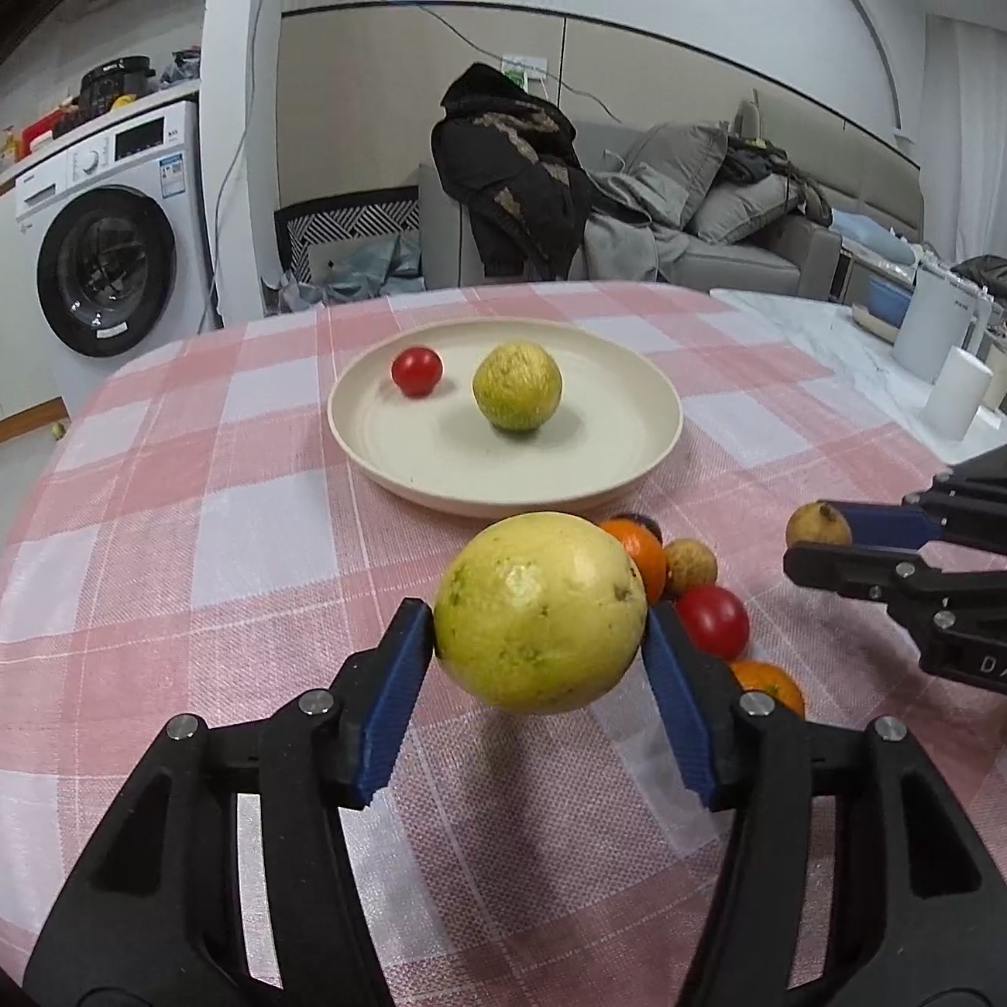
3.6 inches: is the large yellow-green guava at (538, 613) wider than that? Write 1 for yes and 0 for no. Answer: 0
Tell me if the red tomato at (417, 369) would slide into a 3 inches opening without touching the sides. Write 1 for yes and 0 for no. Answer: 1
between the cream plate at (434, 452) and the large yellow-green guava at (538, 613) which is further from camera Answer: the cream plate
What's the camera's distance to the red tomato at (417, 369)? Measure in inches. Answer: approx. 12.3 inches
